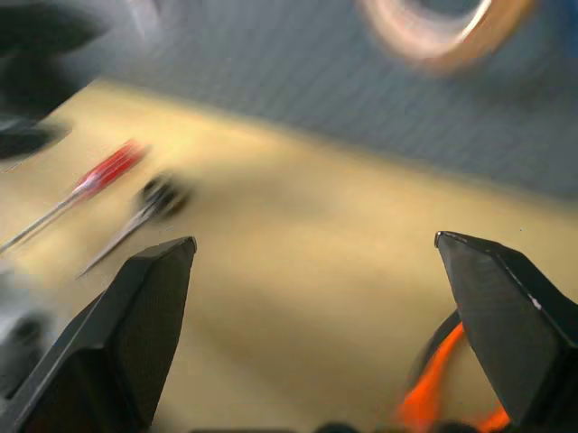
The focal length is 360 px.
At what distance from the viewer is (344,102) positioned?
1.209 ft

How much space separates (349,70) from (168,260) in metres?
0.310

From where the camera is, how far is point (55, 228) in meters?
0.417

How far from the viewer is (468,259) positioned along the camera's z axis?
88 mm

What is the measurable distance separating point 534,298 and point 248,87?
16.01 inches

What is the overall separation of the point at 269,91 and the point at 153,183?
17.4cm

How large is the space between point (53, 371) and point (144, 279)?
22mm

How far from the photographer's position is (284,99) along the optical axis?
41.1 centimetres

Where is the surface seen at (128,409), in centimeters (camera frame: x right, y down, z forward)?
(-2.9, 3.6, 6.5)

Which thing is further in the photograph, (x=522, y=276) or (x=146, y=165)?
(x=146, y=165)

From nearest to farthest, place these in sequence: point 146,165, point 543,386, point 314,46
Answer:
point 543,386, point 314,46, point 146,165

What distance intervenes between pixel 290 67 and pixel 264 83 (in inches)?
1.72

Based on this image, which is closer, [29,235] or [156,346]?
[156,346]

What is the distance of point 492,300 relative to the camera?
0.254 ft

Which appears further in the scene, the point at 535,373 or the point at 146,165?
the point at 146,165

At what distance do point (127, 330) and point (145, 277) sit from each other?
1.2 centimetres

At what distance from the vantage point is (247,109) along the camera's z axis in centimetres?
45.3

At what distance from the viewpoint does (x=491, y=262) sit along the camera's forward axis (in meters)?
0.077

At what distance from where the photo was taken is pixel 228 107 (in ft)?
1.561

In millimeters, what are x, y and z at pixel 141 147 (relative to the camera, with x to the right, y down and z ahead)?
(-197, -95, 488)

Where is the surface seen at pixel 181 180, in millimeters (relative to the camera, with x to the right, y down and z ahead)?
(-121, -42, 422)

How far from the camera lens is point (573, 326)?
6.1cm

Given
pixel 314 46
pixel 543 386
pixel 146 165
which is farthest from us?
pixel 146 165
